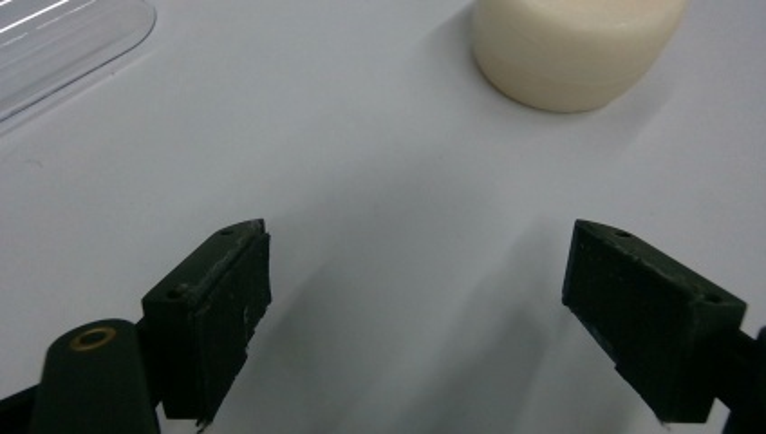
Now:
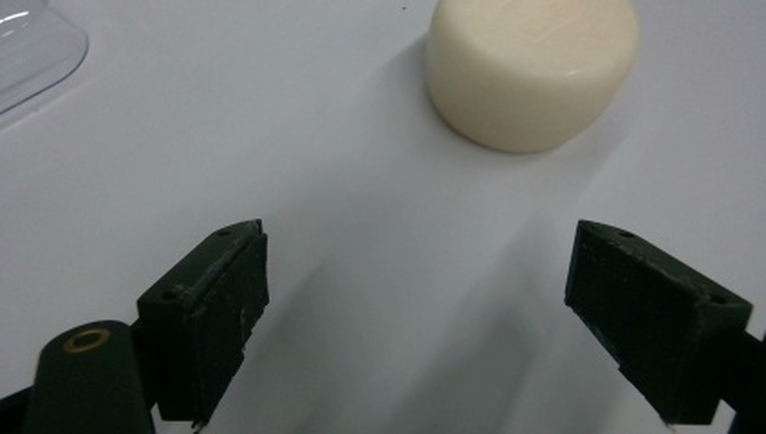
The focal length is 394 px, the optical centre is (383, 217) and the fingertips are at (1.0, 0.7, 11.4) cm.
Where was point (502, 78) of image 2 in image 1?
[552, 31]
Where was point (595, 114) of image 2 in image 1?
[642, 70]
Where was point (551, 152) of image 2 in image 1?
[593, 114]
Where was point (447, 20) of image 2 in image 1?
out of view
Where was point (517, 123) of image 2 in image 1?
[563, 79]
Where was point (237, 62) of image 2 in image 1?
[292, 32]
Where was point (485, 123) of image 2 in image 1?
[530, 80]
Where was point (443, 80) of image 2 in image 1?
[490, 38]
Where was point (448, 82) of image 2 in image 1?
[497, 38]
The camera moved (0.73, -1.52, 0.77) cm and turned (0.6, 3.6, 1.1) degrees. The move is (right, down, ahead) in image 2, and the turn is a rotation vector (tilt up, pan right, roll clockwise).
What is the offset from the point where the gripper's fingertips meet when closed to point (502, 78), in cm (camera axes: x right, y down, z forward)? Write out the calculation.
In image 1: (552, 31)
Lens distortion: small
Without the rotation = (552, 31) rotated by (-0.6, -3.6, -1.1) degrees = (519, 38)
Disparity in y = 38 - 78 = -40 px
Pixels from centre = 38 - 217 = -179 px
Depth = (focal length * move down - pixels from centre * move ahead) / disparity = (394 * (-1.52) - (-179) * 0.77) / (-40) = (-598.88 - (-137.83)) / (-40) = -461.05 / (-40) = 11.5 cm
Right of the camera = (x - centre x) * depth / focal length = (502 - 383) * 11.5 / 394 = 3.5 cm
Down from the camera = (y - centre y) * depth / focal length = (78 - 217) * 11.5 / 394 = -4.1 cm
From the fingertips = (right, down, depth) - fingertips = (3.5, -4.1, 11.5) - (1.0, 0.7, 11.4) = (2.5, -4.8, 0.1) cm
Between the fingers? no
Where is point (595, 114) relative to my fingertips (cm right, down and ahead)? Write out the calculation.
In image 1: (642, 70)
Lens distortion: small
Without the rotation = (642, 70) rotated by (-0.6, -3.6, -1.1) degrees = (604, 76)
Disparity in y = 76 - 114 = -38 px
Pixels from centre = 76 - 217 = -141 px
Depth = (focal length * move down - pixels from centre * move ahead) / disparity = (394 * (-1.52) - (-141) * 0.77) / (-38) = (-598.88 - (-108.57)) / (-38) = -490.31 / (-38) = 12.9 cm
Right of the camera = (x - centre x) * depth / focal length = (595 - 383) * 12.9 / 394 = 6.9 cm
Down from the camera = (y - centre y) * depth / focal length = (114 - 217) * 12.9 / 394 = -3.4 cm
From the fingertips = (right, down, depth) - fingertips = (6.9, -3.4, 12.9) - (1.0, 0.7, 11.4) = (5.9, -4.1, 1.5) cm
Between the fingers? no
